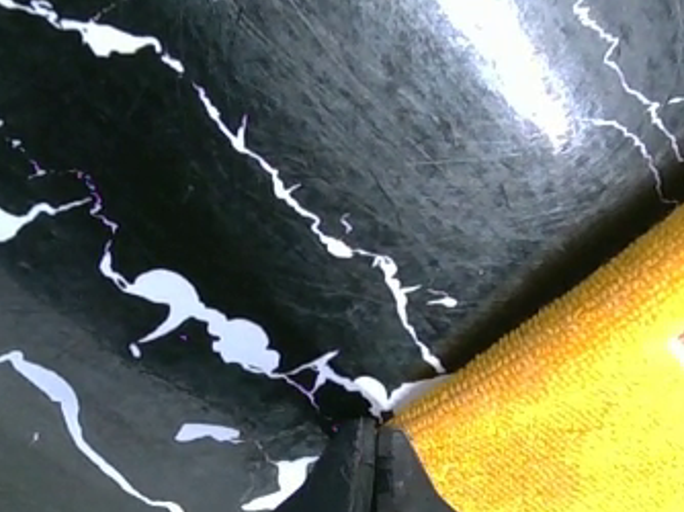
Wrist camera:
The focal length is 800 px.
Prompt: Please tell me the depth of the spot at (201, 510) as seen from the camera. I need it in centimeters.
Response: Approx. 15.0 centimeters.

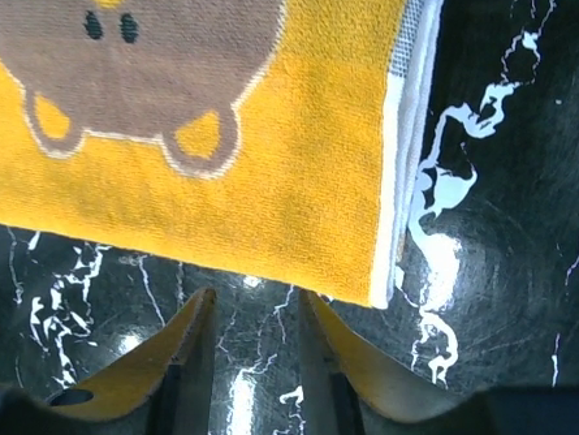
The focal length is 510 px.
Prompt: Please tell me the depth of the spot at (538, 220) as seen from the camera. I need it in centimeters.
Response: Approx. 20.2 centimeters.

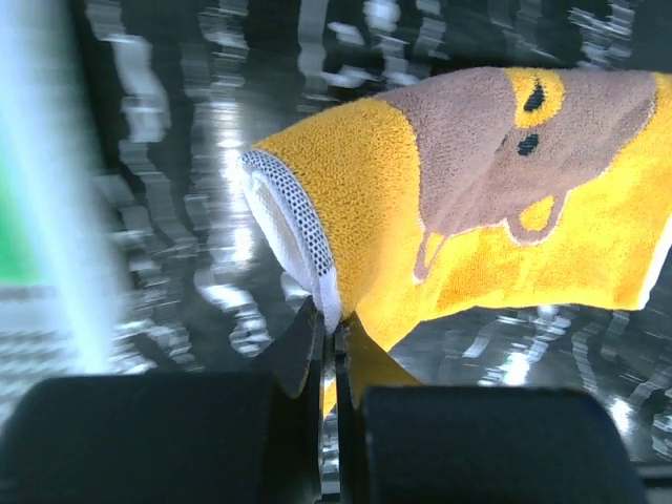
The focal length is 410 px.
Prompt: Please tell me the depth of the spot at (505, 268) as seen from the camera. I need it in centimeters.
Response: Approx. 22.2 centimeters.

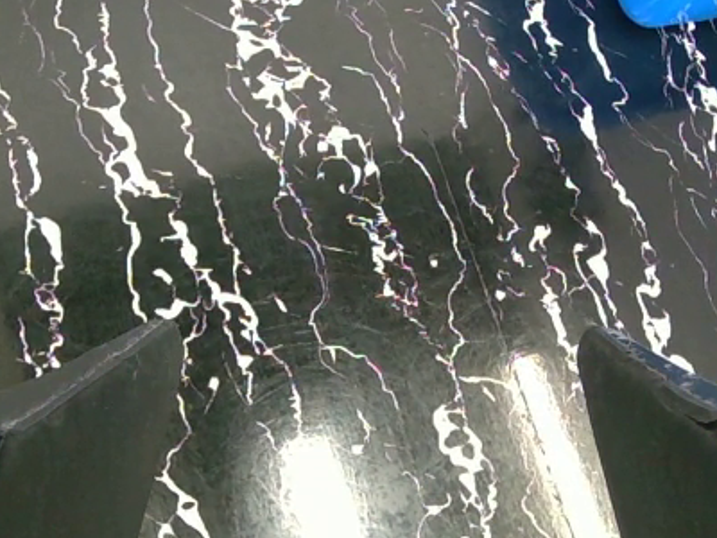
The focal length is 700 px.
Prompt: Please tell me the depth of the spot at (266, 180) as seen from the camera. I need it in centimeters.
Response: Approx. 43.6 centimeters.

